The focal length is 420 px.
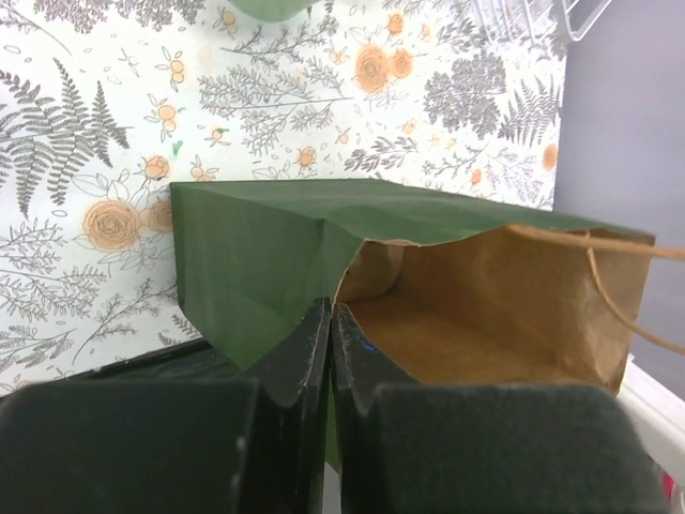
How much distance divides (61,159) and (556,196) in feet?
2.330

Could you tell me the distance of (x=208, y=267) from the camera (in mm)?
276

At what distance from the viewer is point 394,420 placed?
0.105 feet

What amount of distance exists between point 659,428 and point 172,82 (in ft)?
1.734

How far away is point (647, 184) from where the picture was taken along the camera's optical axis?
0.604 meters

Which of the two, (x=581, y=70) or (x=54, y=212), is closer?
(x=54, y=212)

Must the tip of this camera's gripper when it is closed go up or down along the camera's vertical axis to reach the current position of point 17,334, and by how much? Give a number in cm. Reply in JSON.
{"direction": "down", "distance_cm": 3.6}

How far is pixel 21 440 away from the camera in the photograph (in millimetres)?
31

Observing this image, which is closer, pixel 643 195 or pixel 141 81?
pixel 141 81

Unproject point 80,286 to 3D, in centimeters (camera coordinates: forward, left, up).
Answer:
(32.2, 19.6, -2.0)

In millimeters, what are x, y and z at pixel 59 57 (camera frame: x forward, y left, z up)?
(285, 189, 140)

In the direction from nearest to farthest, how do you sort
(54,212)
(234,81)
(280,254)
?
(280,254) < (54,212) < (234,81)

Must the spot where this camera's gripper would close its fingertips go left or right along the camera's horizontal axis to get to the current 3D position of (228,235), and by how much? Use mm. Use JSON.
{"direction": "left", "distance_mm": 58}

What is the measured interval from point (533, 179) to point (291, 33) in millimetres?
434

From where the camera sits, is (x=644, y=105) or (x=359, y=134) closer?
(x=359, y=134)

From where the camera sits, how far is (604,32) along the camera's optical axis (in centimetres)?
60.5

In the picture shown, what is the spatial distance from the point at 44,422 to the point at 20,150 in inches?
12.97

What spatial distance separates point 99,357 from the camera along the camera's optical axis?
340 millimetres

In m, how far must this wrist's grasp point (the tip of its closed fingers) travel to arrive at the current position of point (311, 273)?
0.019

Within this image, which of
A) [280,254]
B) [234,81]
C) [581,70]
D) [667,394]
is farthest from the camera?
[581,70]

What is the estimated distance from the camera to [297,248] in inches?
6.74

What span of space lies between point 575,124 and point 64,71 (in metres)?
0.688

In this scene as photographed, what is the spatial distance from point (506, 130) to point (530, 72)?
0.088 metres

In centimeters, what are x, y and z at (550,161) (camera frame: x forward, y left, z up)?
(64.8, -33.7, 15.5)

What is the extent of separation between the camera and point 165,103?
1.077 feet

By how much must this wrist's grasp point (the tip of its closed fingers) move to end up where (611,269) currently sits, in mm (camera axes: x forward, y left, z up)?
(88, -160, 13)

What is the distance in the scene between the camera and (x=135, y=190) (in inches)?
12.98
